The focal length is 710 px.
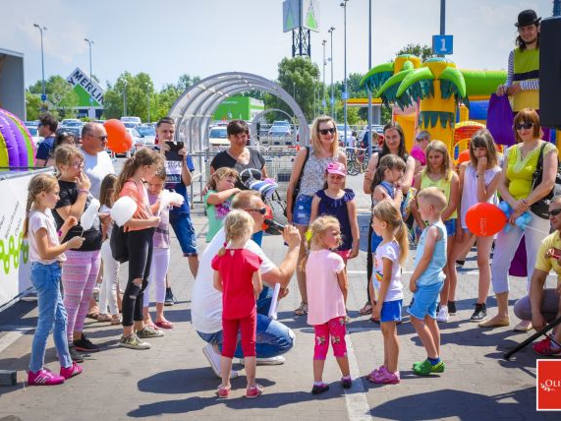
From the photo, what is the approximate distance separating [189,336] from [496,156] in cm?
355

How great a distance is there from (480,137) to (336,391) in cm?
320

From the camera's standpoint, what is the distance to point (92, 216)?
5.91 m

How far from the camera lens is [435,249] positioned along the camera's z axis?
18.2 ft

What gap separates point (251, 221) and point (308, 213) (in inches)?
90.1

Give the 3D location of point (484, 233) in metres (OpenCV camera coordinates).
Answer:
(1.93, 0.22, 6.75)

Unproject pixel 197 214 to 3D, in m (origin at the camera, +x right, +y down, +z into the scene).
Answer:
(-1.82, 0.10, 15.76)

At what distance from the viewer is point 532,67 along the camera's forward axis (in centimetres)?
894

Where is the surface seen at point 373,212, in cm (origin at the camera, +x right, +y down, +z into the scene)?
(77, 2, 587)

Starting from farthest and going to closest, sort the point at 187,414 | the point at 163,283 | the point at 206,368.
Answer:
the point at 163,283 → the point at 206,368 → the point at 187,414

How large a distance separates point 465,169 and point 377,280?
2.29 meters

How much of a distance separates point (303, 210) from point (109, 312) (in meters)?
2.37

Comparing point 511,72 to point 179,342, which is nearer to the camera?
point 179,342

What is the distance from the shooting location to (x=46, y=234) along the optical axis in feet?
17.2

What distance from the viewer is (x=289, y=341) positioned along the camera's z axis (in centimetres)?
557

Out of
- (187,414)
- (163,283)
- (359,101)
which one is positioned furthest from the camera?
(359,101)

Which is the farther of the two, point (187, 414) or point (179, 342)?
point (179, 342)

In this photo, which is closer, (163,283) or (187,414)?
(187,414)

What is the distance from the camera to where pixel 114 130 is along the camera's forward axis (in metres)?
10.6

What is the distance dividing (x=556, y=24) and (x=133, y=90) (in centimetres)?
7679

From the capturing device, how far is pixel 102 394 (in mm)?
5207

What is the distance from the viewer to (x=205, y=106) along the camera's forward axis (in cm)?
1836

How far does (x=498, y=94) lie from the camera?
9.53 metres
